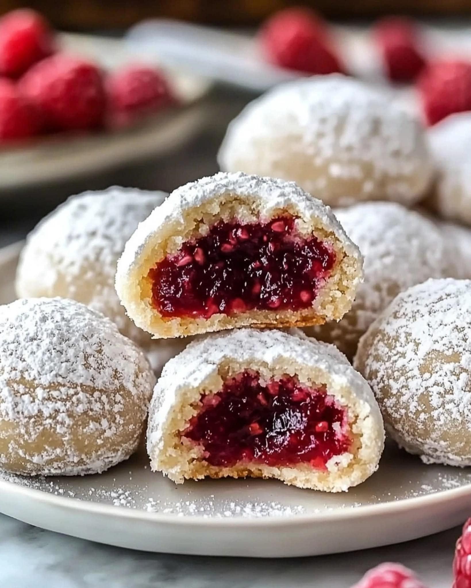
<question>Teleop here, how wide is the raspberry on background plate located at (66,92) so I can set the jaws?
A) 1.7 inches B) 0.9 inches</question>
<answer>B</answer>
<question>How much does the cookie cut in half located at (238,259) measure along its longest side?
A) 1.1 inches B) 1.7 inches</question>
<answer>B</answer>
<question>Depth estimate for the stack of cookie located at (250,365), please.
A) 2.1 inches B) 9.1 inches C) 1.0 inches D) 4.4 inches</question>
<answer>B</answer>
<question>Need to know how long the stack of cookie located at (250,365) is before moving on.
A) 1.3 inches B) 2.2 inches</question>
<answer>B</answer>
